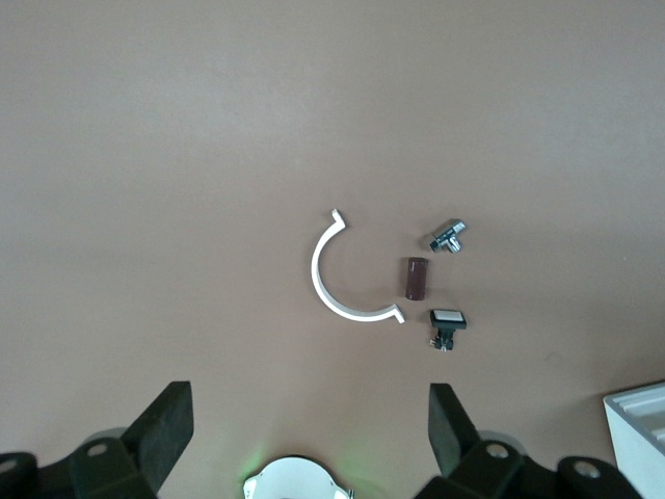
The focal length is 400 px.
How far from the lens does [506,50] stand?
541 mm

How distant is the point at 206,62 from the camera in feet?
1.871

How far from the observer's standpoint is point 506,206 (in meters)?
0.588

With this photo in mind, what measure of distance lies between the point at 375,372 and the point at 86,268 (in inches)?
19.84

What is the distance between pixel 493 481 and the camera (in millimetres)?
93

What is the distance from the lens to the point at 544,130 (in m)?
0.561

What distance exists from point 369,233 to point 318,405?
310mm

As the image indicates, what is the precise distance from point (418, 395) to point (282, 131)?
18.64 inches

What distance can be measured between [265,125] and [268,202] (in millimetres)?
112

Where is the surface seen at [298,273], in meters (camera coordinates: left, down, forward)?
(0.058, 0.031, 0.633)

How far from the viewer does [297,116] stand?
1.900 ft

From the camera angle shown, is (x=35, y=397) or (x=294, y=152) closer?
(x=294, y=152)

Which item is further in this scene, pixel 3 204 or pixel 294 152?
pixel 3 204

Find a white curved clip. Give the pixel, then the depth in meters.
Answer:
[317,274], 0.616 meters

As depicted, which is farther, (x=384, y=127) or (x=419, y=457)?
(x=419, y=457)

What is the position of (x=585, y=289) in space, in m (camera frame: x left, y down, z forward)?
(-0.380, 0.054, 0.609)

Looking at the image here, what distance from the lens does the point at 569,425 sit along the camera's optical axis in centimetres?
66.2

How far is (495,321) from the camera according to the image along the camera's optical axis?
63.0 centimetres
